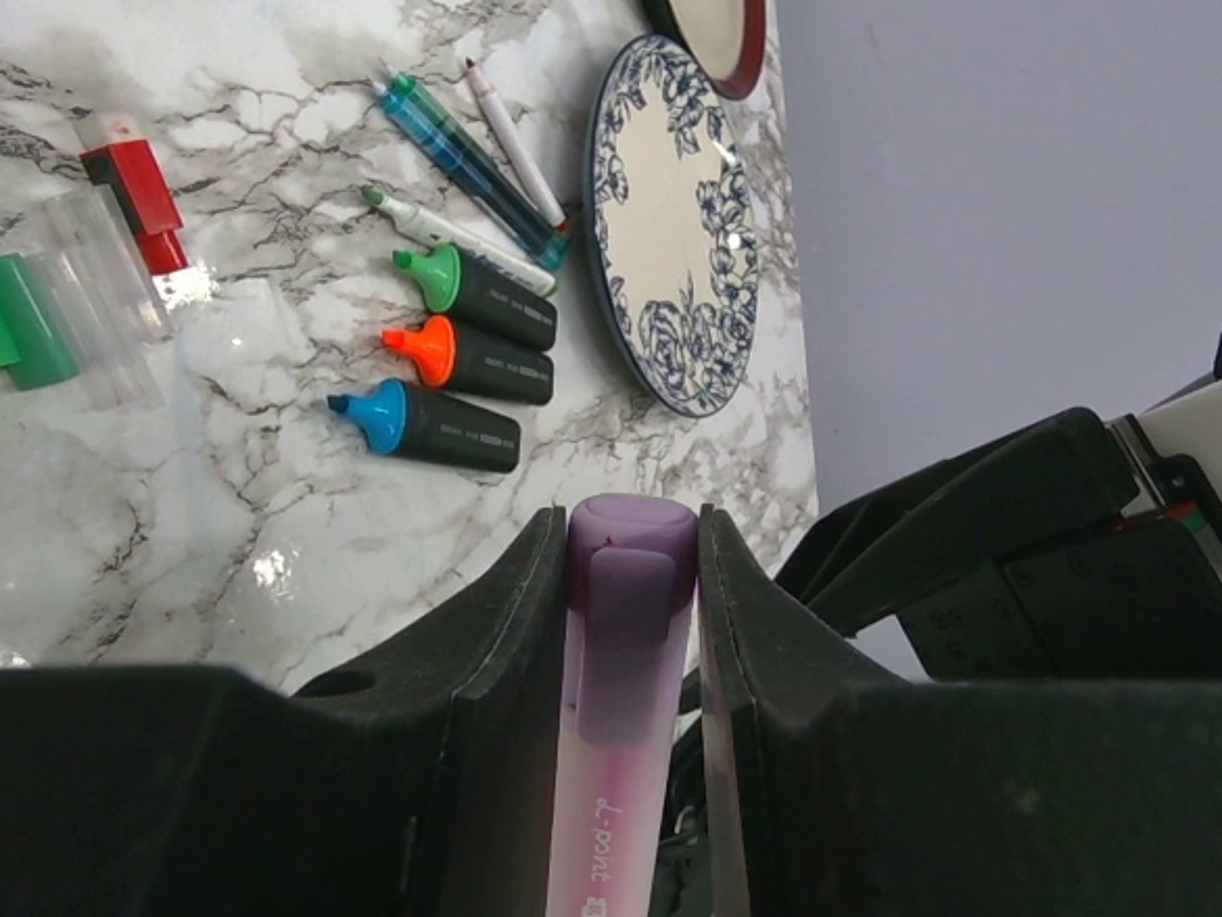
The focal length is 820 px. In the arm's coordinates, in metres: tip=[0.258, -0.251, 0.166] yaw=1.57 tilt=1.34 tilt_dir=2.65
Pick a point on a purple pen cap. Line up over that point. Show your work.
Purple pen cap: at (631, 542)
Going straight down, the gripper lands at: (140, 537)
Error right in the image: about -0.012 m (as if seen from straight overhead; perspective puts the point's pixel right of the landing spot)
Error up in the image: about -0.002 m
Image right, in the arm's axes = (cos(yaw), sin(yaw)) = (cos(1.57), sin(1.57)) = (0.001, 1.000)
Image up, in the arm's axes = (-sin(yaw), cos(yaw)) = (-1.000, 0.001)
Move = error right * image right + error up * image up = -0.012 * (0.001, 1.000) + (-0.002) * (-1.000, 0.001) = (0.002, -0.012) m
Goal = tip + move = (0.258, -0.251) + (0.002, -0.012) = (0.260, -0.263) m
Length of the move = sqrt(0.002^2 + (-0.012)^2) = 0.012 m
Lined up before moving (within 0.02 m)? 0.012 < 0.02, so yes
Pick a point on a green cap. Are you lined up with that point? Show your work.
Green cap: at (437, 270)
Going straight down, the gripper lands at: (140, 537)
Error right in the image: about 0.089 m
Error up in the image: about 0.100 m
Image right, in the arm's axes = (cos(yaw), sin(yaw)) = (cos(1.57), sin(1.57)) = (0.001, 1.000)
Image up, in the arm's axes = (-sin(yaw), cos(yaw)) = (-1.000, 0.001)
Move = error right * image right + error up * image up = 0.089 * (0.001, 1.000) + 0.100 * (-1.000, 0.001) = (-0.100, 0.089) m
Goal = tip + move = (0.258, -0.251) + (-0.100, 0.089) = (0.158, -0.162) m
Length of the move = sqrt((-0.100)^2 + 0.089^2) = 0.134 m
Lined up (within 0.02 m)? 0.134 >= 0.02, so no
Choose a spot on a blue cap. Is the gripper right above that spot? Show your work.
Blue cap: at (381, 414)
Going straight down, the gripper lands at: (140, 537)
Error right in the image: about 0.067 m
Error up in the image: about 0.042 m
Image right, in the arm's axes = (cos(yaw), sin(yaw)) = (cos(1.57), sin(1.57)) = (0.001, 1.000)
Image up, in the arm's axes = (-sin(yaw), cos(yaw)) = (-1.000, 0.001)
Move = error right * image right + error up * image up = 0.067 * (0.001, 1.000) + 0.042 * (-1.000, 0.001) = (-0.042, 0.067) m
Goal = tip + move = (0.258, -0.251) + (-0.042, 0.067) = (0.216, -0.184) m
Length of the move = sqrt((-0.042)^2 + 0.067^2) = 0.079 m
Lined up (within 0.02 m)? 0.079 >= 0.02, so no
